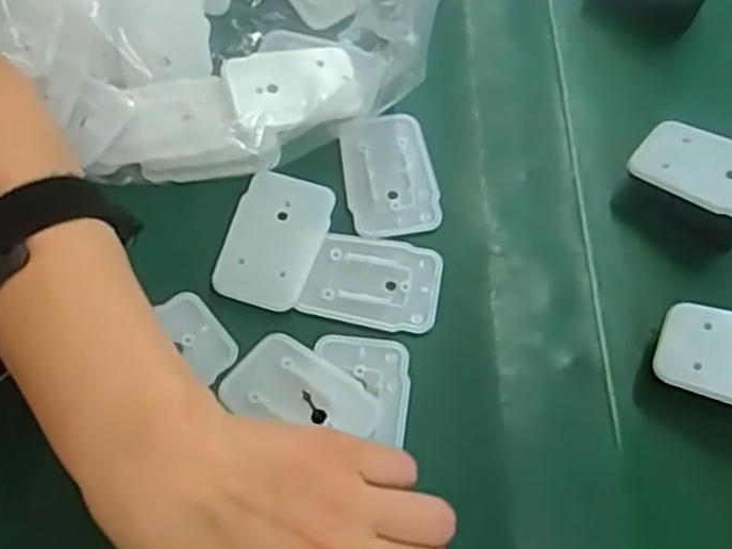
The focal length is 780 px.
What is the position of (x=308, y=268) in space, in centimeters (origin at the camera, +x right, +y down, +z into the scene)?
(-2.8, -0.3, 37.2)

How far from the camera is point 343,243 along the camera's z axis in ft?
1.246

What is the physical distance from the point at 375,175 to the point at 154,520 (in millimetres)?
201

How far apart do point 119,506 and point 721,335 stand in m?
0.259

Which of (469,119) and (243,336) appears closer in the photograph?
(243,336)

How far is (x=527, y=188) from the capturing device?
0.395 m

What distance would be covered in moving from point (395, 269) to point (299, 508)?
0.142 m

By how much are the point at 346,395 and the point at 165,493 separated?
0.104 meters

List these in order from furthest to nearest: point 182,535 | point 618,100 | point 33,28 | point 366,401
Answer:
point 618,100 > point 33,28 > point 366,401 > point 182,535

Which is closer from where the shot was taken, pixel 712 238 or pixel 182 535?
pixel 182 535

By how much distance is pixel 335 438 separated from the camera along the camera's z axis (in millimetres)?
283

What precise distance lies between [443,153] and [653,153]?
0.105m

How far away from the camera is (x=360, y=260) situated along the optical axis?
376mm

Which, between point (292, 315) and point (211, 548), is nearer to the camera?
point (211, 548)

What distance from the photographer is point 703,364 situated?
0.339 meters

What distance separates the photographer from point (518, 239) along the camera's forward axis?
38.3 centimetres

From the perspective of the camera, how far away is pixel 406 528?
28.0cm

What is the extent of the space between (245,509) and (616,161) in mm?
277

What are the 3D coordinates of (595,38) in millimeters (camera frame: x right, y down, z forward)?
(132, -136, 448)

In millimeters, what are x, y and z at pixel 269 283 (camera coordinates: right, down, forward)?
(-46, 4, 368)

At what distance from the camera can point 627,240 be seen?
1.318 feet

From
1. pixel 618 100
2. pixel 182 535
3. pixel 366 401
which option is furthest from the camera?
pixel 618 100

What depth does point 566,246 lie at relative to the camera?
381 millimetres
